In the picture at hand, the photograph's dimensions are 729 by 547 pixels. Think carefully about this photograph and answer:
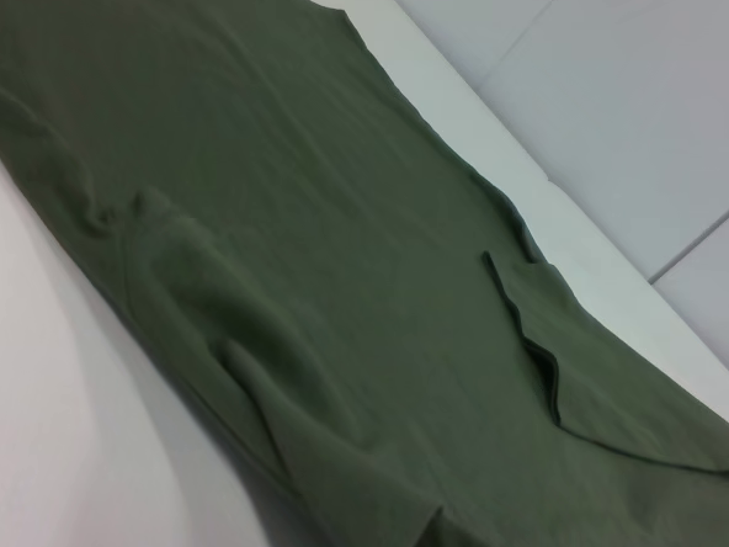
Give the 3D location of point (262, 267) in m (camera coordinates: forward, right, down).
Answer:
(0.363, -0.049, -0.003)

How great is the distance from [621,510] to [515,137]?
0.729 metres

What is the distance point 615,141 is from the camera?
980 millimetres

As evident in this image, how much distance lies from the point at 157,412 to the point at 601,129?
0.861m

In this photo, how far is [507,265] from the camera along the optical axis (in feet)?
1.972

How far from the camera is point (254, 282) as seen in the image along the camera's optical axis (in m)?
0.345

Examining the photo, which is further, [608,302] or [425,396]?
[608,302]

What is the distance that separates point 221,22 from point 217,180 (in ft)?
0.768

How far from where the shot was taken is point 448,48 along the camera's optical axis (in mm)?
1152

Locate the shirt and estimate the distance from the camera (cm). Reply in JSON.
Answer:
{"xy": [326, 265], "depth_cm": 40.8}

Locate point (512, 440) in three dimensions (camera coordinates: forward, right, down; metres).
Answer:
(0.402, 0.080, 0.090)

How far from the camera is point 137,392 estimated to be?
259 millimetres

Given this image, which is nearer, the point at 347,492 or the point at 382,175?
the point at 347,492

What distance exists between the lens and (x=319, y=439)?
0.290 metres

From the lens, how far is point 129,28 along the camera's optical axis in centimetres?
46.6

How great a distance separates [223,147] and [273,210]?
51 mm

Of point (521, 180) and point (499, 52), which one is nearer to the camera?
point (521, 180)

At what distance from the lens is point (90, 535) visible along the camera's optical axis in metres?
0.213
